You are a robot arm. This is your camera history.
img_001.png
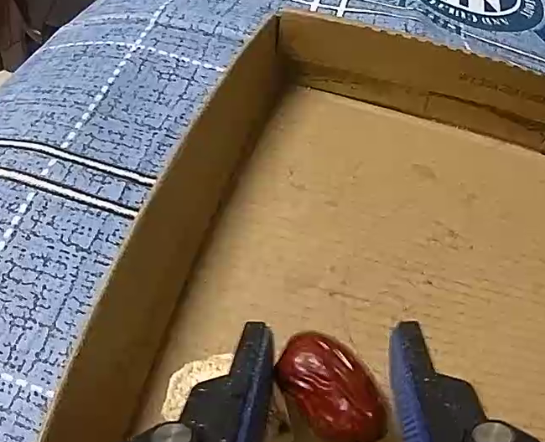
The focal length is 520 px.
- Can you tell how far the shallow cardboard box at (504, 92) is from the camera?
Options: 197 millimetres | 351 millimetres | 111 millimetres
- 197 millimetres
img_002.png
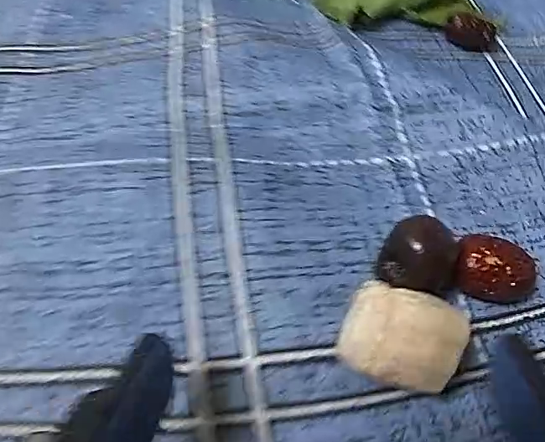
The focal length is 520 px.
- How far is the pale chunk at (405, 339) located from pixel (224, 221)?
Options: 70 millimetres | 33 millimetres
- 70 millimetres
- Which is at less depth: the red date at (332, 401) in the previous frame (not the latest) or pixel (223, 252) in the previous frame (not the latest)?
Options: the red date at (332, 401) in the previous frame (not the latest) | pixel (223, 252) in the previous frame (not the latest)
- the red date at (332, 401) in the previous frame (not the latest)
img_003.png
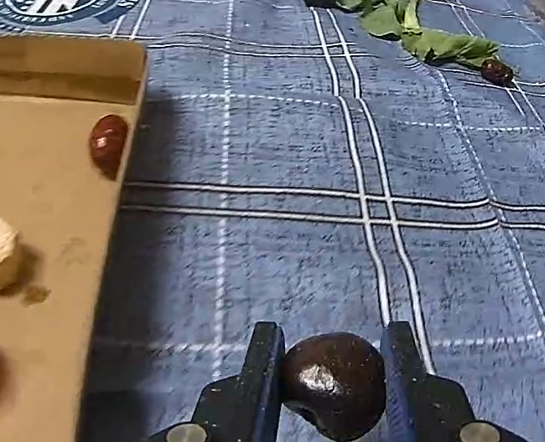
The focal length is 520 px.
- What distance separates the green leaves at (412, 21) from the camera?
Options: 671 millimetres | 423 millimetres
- 423 millimetres
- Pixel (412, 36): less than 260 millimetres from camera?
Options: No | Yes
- No
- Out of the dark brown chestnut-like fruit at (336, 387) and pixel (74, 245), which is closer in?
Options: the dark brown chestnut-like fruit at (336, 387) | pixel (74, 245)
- the dark brown chestnut-like fruit at (336, 387)
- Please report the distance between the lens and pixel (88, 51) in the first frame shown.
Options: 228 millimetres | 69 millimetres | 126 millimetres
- 228 millimetres
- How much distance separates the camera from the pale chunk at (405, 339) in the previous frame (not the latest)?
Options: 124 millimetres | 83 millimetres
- 124 millimetres
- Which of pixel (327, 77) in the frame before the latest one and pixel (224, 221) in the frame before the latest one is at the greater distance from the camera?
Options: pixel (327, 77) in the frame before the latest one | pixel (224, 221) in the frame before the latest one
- pixel (327, 77) in the frame before the latest one
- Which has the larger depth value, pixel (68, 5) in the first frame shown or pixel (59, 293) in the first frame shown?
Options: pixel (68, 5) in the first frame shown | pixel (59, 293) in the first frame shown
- pixel (68, 5) in the first frame shown
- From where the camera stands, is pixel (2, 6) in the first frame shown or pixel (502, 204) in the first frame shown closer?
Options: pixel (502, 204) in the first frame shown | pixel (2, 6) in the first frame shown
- pixel (502, 204) in the first frame shown
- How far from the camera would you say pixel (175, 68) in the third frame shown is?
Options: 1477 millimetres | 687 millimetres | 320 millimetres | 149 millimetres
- 320 millimetres
